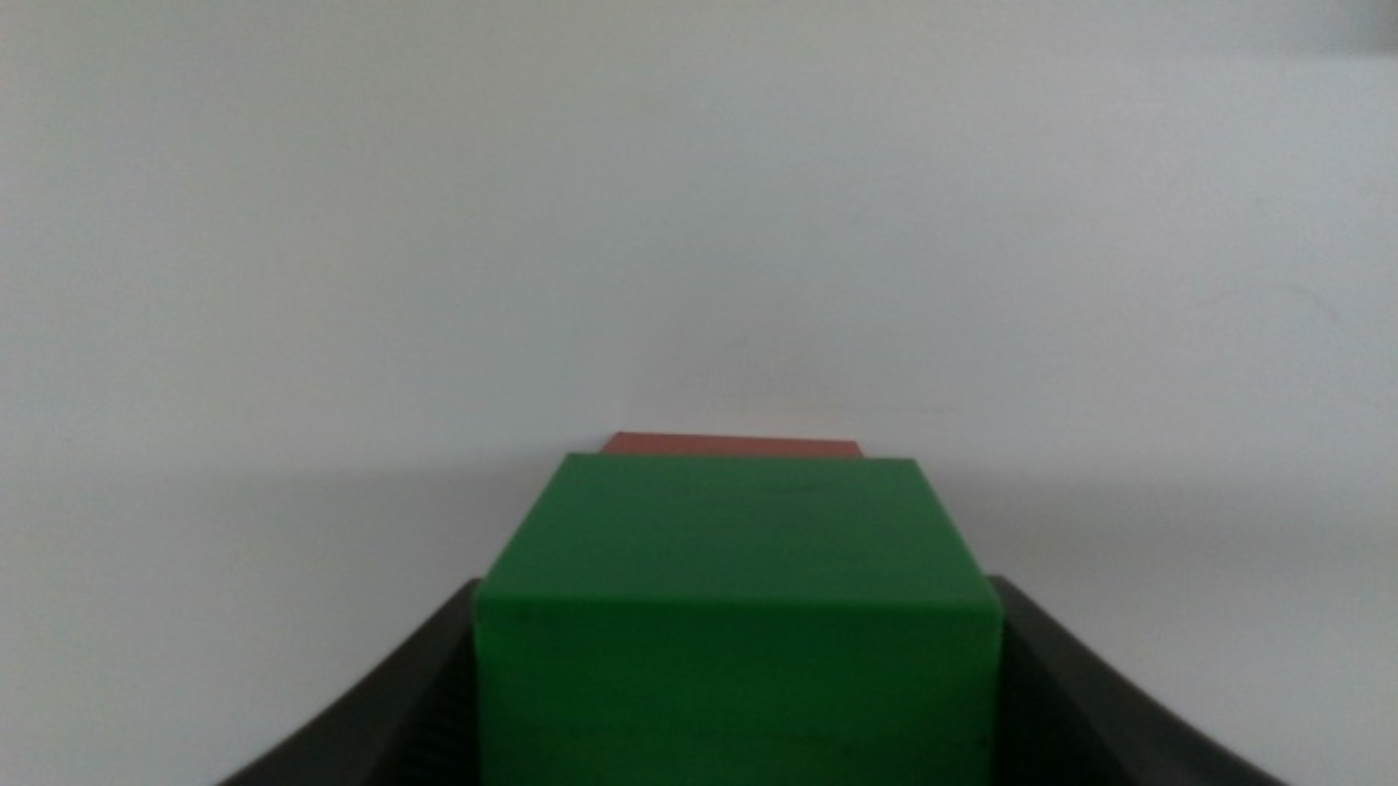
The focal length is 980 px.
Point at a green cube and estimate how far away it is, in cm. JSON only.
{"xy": [739, 608], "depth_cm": 9.6}
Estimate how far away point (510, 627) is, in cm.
9.6
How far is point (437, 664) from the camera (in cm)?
9.5
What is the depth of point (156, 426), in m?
0.19
